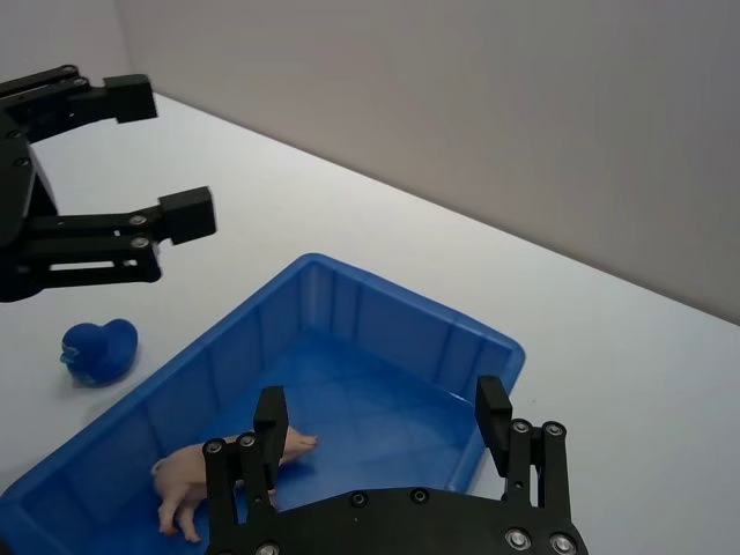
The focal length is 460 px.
Which is closer: the blue animal seen at 98,350, the point at 397,90?

That's the blue animal seen at 98,350.

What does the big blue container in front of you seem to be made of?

Plastic

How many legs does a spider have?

Eight

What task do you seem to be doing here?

Sorting toys with a bin

Is the point at 175,164 located more distant from the camera compared to the point at 454,454?

yep

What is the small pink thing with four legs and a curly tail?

A toy pig

